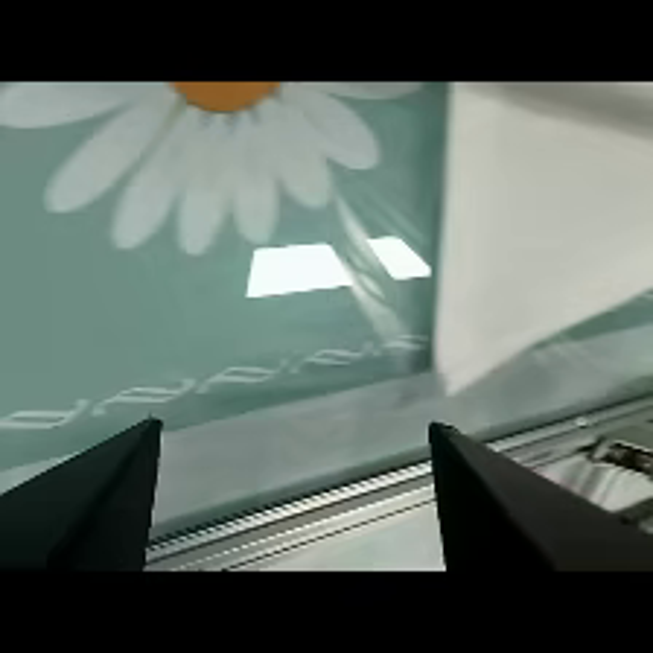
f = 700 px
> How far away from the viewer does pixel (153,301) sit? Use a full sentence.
Seen from the camera, pixel (153,301) lies at a depth of 21.4cm.
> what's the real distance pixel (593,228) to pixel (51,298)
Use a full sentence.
The segment joining pixel (593,228) and pixel (51,298) has a length of 20.3cm.
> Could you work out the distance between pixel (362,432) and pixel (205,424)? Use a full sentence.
As the crow flies, pixel (362,432) to pixel (205,424) is 7.4cm.
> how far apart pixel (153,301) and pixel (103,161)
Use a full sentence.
Pixel (153,301) and pixel (103,161) sit about 4.7cm from each other.
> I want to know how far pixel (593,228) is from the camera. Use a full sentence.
In camera coordinates, pixel (593,228) has a depth of 27.5cm.
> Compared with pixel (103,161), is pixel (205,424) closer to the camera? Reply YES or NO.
NO
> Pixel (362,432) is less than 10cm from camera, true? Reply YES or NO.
NO
